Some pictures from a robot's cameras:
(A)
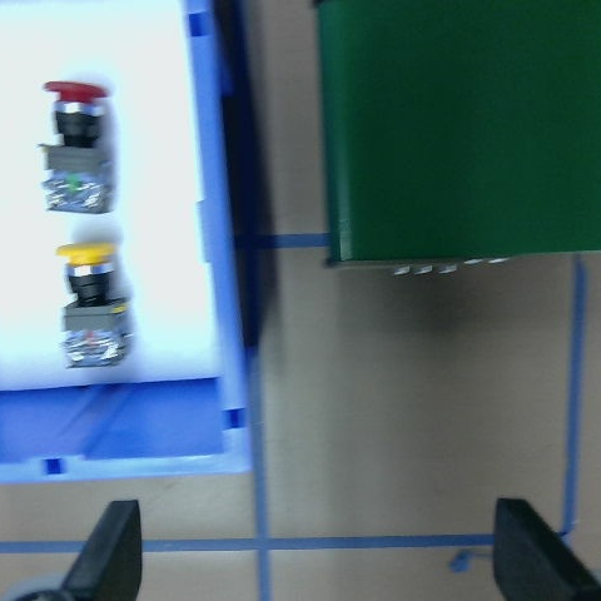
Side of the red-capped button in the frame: left.
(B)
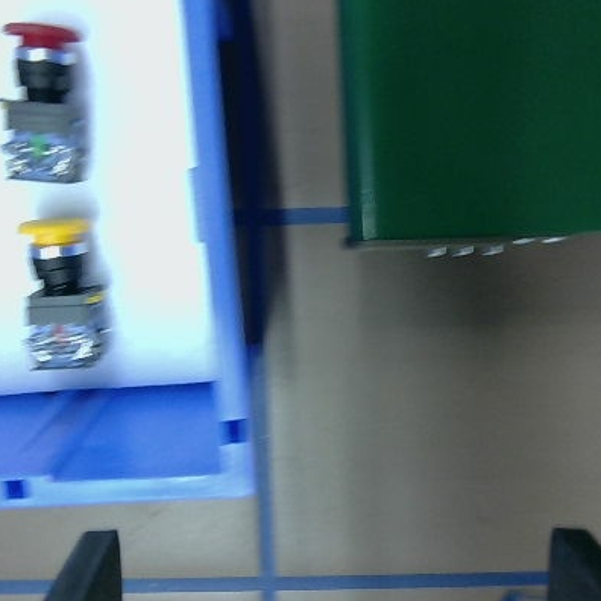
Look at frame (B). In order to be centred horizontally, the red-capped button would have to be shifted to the right.
